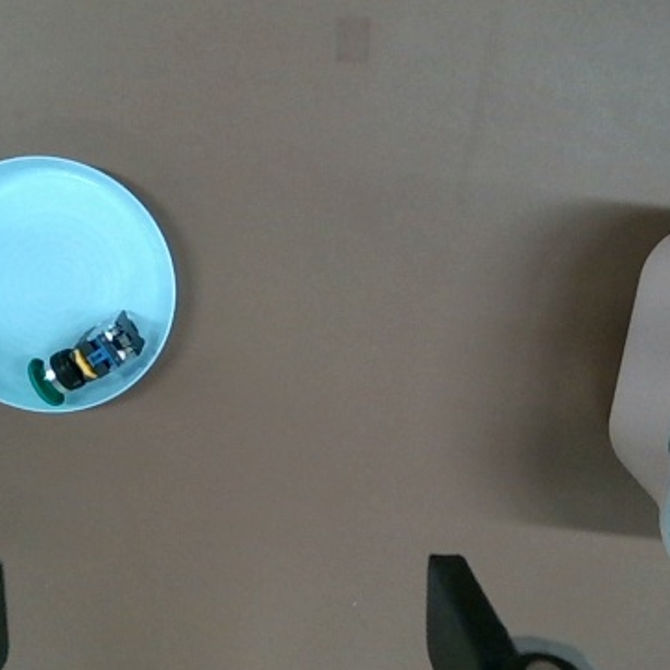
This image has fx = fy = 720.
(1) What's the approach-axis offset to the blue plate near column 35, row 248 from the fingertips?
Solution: 14.1 inches.
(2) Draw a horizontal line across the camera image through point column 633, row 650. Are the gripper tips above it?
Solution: Yes.
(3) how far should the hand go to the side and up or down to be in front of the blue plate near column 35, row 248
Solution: Left by 6.2 inches / up by 2.7 inches.
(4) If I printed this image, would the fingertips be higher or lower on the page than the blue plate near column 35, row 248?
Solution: Lower.
